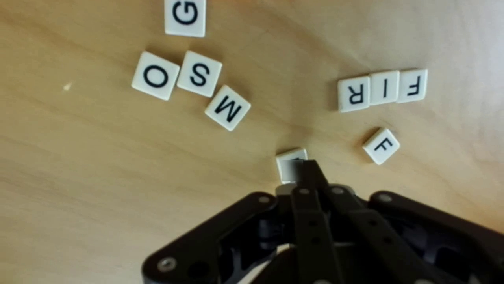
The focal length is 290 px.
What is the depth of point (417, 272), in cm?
7.3
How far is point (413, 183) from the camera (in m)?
0.205
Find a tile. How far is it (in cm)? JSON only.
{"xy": [156, 73], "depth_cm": 14.2}
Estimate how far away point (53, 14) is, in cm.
12.9
